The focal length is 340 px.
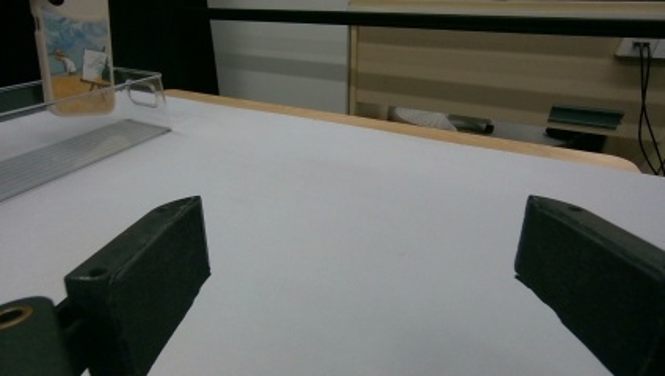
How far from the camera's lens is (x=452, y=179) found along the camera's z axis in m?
0.34

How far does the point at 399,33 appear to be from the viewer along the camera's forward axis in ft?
4.43

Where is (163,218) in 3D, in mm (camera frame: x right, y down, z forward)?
(-39, 7, 78)

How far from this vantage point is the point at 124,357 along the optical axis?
0.199ft

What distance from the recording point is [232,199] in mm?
307

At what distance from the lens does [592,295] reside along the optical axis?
0.07m

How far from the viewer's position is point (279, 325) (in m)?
0.19

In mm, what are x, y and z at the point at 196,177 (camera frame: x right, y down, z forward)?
(-136, -11, 344)

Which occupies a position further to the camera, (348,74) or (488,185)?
(348,74)

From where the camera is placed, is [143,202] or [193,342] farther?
[143,202]

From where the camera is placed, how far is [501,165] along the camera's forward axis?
0.36 meters

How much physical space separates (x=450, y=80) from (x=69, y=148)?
51.35 inches

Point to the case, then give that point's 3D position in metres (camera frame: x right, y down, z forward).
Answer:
(74, 54), at (-0.297, -0.157, 0.391)

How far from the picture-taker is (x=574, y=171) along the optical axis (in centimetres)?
34.9

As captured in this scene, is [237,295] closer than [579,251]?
No

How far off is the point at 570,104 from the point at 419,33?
1.995ft

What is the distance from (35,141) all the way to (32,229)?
163 millimetres

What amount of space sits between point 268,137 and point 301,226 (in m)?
0.20
